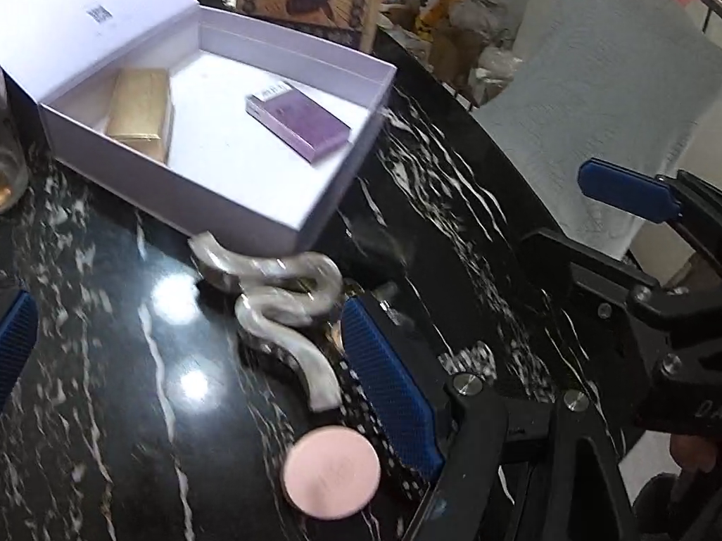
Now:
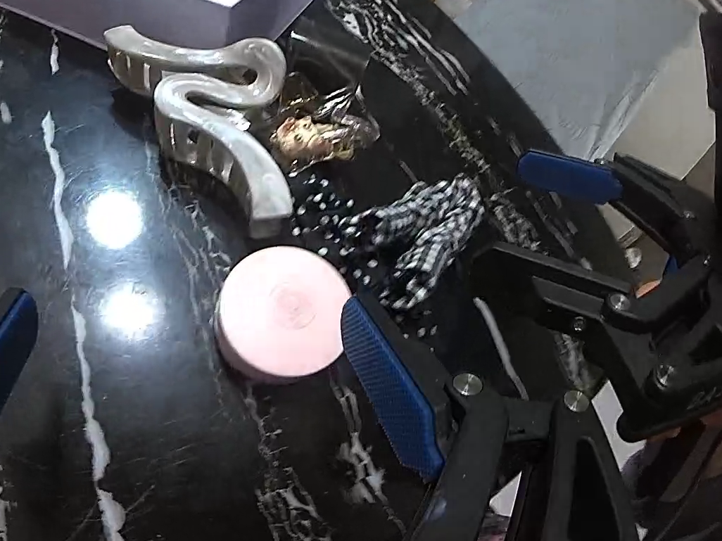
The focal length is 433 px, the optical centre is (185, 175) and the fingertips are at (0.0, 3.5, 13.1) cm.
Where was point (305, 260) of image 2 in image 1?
[349, 438]
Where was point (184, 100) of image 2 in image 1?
[259, 316]
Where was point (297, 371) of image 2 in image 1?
[339, 514]
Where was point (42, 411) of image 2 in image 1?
[156, 537]
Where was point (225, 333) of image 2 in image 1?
[289, 491]
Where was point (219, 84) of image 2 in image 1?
[287, 296]
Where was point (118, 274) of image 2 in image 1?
[210, 444]
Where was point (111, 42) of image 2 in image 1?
[197, 253]
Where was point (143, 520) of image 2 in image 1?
out of view
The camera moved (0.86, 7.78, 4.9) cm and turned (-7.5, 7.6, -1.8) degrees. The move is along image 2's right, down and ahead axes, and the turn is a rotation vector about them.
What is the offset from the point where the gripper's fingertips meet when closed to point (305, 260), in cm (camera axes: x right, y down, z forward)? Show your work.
Match in image 1: (349, 438)
Lens distortion: too large to triangulate
Depth ≈ 15.3 cm
Right of the camera ≈ 4.4 cm
Down from the camera ≈ 3.1 cm
From the fingertips = (right, down, depth) − fingertips = (4.4, 3.1, 15.3) − (0.0, 3.5, 13.1) = (4.4, -0.4, 2.2) cm
Between the fingers? no
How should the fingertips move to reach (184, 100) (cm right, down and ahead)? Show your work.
Match in image 1: (259, 316)
Lens distortion: small
With the camera's turn undone = (259, 316) rotated by (7.5, -7.6, 1.8) degrees = (196, 255)
Parallax in y = 255 − 100 = 155 px
Pixels from centre = 255 − 175 = 80 px
Depth = (focal length × move down − pixels from centre × move ahead) ÷ parallax = (433 × 7.78 − 80 × 4.9) ÷ 155 = (3368.74 − 392) ÷ 155 = 2976.74 ÷ 155 = 19.2 cm
Right of the camera = (x − centre x) × depth ÷ focal length = (184 − 185) × 19.2 ÷ 433 = 0.0 cm
Down from the camera = (y − centre y) × depth ÷ focal length = (100 − 175) × 19.2 ÷ 433 = -3.3 cm
From the fingertips = (right, down, depth) − fingertips = (0.0, -3.3, 19.2) − (0.0, 3.5, 13.1) = (0.0, -6.8, 6.1) cm
Between the fingers? no
